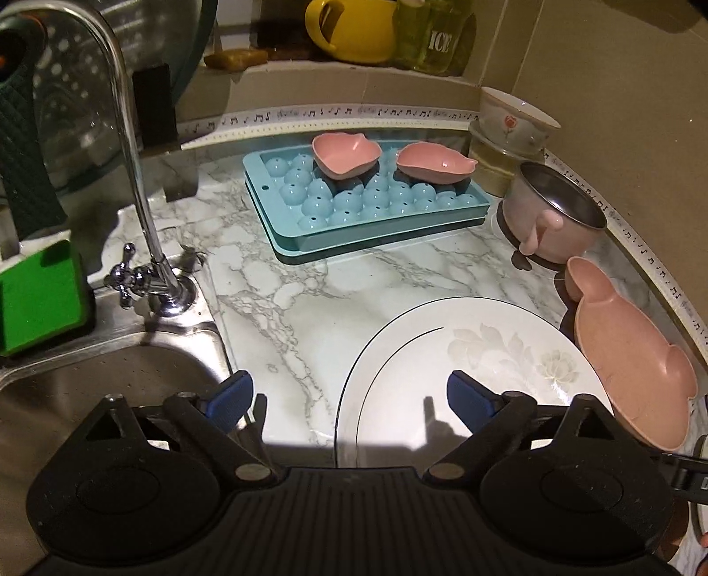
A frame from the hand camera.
Is the white flower-patterned plate located at (465, 354) more in the foreground than the yellow mug located at (349, 31)? Reply YES or NO. YES.
Find the distance between the surface at (140, 114) and the camera. In inches, please. No need to be exact. Roughly 8 inches.
Which one is more in the foreground, the surface at (242, 72) or the floral cup located at (513, 119)? The surface at (242, 72).
Given the blue ice tray located at (398, 217) and the steel sink located at (89, 390), return the one closer to the camera. The steel sink.
Please report the distance between the lens and the surface at (512, 292). In inches, please. No need to be exact. Roughly 11 inches.
What distance is the surface at (309, 231) from the camera at? In inches, please. No need to be exact. Roughly 9 inches.
